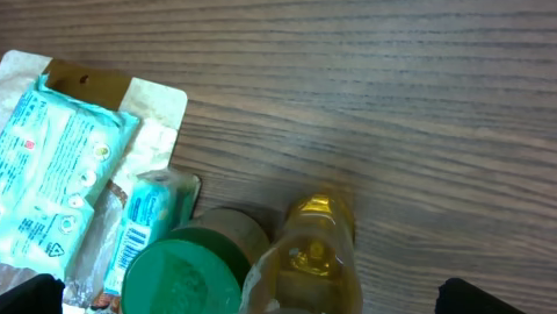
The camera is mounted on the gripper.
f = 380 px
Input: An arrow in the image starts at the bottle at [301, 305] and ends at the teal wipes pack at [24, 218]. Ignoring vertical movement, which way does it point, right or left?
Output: left
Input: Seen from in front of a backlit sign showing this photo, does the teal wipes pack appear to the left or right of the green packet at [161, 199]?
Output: left
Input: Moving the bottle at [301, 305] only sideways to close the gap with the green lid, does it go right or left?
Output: left
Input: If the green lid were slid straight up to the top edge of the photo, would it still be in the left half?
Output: yes
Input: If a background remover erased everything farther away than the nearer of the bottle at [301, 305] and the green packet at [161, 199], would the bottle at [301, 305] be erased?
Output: no
